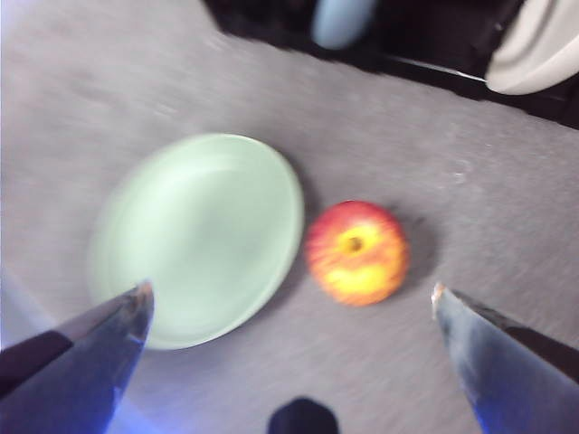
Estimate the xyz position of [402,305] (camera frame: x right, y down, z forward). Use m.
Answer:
(0.079, 0.067, 0.305)

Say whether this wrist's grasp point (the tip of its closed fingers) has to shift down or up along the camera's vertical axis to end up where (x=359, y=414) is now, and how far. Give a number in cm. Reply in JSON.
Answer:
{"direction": "down", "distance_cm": 11.2}

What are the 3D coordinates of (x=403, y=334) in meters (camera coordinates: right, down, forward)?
(0.078, 0.086, 0.296)

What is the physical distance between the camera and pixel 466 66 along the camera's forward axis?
350 millimetres

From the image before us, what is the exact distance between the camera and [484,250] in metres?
0.302

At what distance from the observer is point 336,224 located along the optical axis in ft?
0.913

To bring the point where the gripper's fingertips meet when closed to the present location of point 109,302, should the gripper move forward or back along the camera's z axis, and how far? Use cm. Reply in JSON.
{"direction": "back", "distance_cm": 2.2}

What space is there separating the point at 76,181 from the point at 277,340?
306mm

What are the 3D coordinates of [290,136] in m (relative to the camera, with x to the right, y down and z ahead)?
(-0.006, -0.078, 0.400)

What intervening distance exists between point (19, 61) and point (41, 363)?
69.4cm

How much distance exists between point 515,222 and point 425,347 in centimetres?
11.4

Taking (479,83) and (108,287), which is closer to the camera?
(479,83)

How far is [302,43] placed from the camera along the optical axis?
16.85 inches

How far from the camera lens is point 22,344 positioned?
0.290 feet

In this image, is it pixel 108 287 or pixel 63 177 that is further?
pixel 63 177

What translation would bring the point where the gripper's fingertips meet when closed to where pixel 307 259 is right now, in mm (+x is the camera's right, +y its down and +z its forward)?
(9, 11, 210)

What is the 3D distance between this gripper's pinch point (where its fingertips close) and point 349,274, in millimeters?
136

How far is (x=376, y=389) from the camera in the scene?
287 mm

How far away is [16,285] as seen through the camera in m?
0.427

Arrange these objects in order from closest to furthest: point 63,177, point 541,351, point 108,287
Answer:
point 541,351
point 108,287
point 63,177

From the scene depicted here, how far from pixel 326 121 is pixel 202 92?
0.159m

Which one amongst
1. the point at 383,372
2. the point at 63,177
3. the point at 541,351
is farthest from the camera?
the point at 63,177

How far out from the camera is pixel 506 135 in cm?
33.2

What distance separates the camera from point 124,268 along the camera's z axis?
0.392 m

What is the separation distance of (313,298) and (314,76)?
0.231m

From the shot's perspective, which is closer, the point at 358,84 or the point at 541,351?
the point at 541,351

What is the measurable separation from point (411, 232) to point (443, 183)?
5.0 centimetres
